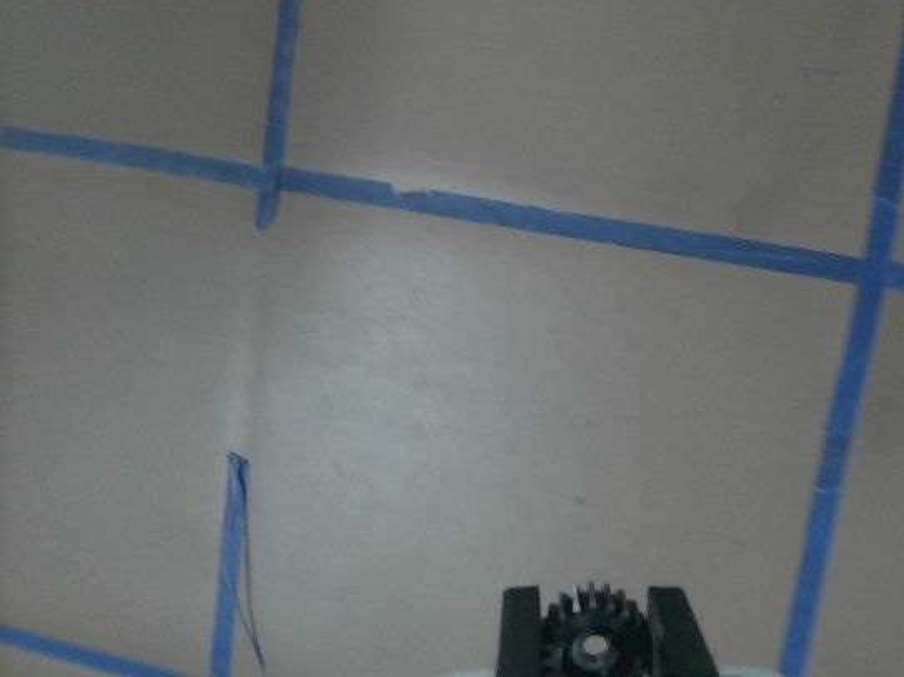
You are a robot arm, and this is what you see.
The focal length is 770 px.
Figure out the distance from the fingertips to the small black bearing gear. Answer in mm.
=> 11 millimeters
